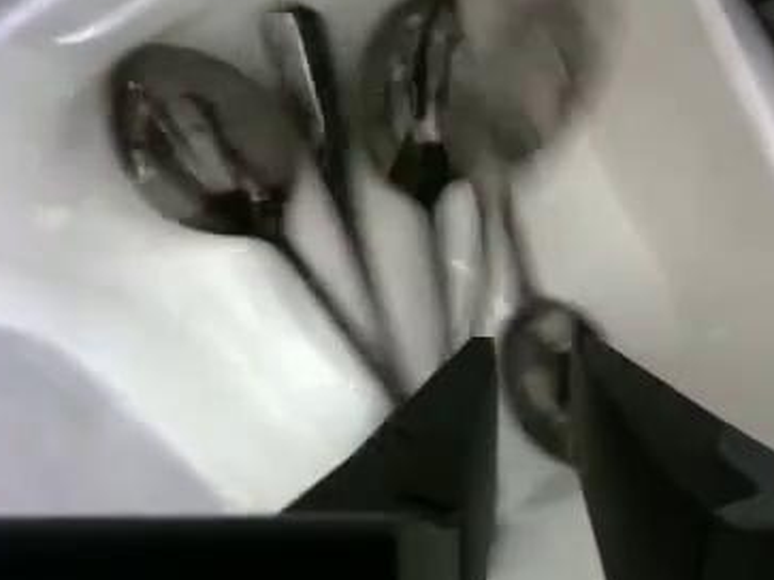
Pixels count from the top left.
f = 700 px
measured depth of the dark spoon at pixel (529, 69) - 20.5 cm
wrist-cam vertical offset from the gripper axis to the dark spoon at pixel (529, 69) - up: 3.6 cm
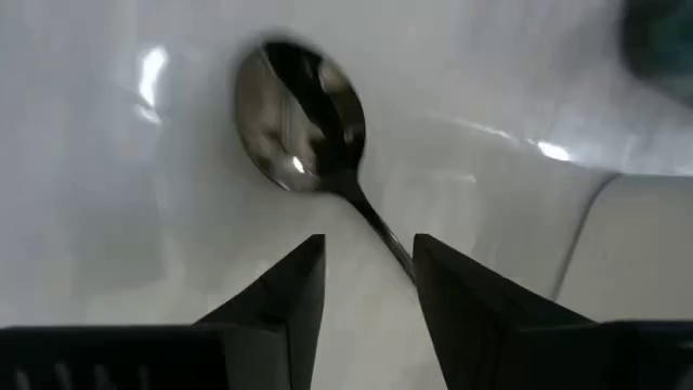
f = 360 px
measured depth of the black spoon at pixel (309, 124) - 12.2 cm
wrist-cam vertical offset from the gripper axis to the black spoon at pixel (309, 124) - up: 3.6 cm
